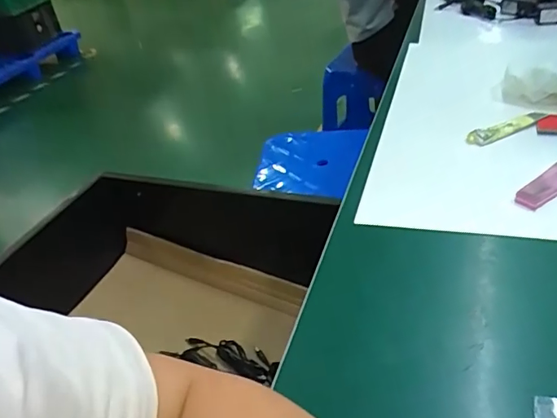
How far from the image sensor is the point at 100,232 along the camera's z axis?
34.84 inches

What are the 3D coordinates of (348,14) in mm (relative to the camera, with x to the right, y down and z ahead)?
(197, -543, 1403)

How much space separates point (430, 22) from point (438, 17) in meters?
0.026

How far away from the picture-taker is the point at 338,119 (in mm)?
1795

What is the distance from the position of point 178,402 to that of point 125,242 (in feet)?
2.118

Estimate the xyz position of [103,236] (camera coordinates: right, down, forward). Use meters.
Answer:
(-0.306, 0.049, 0.889)

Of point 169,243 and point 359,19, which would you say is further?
point 359,19

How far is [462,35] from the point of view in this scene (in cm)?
93.2

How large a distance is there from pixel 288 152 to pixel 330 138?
9.9 cm

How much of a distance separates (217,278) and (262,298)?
8.3 cm

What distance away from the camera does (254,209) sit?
763 mm

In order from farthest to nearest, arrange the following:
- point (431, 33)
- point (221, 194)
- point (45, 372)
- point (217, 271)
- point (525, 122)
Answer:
1. point (431, 33)
2. point (217, 271)
3. point (221, 194)
4. point (525, 122)
5. point (45, 372)

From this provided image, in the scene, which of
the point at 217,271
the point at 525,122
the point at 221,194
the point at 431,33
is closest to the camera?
the point at 525,122

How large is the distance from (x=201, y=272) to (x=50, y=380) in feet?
2.136

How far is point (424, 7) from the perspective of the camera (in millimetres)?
1013

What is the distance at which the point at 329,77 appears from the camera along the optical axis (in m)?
1.610

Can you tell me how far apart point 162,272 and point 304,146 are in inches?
17.05

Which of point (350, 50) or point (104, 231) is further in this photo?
point (350, 50)

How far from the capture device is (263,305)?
84.0cm

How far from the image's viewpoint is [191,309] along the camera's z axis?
886 millimetres

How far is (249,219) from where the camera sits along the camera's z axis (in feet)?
2.569

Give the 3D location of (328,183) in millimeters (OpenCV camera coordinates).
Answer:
(107, -54, 1068)

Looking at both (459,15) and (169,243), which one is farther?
(459,15)
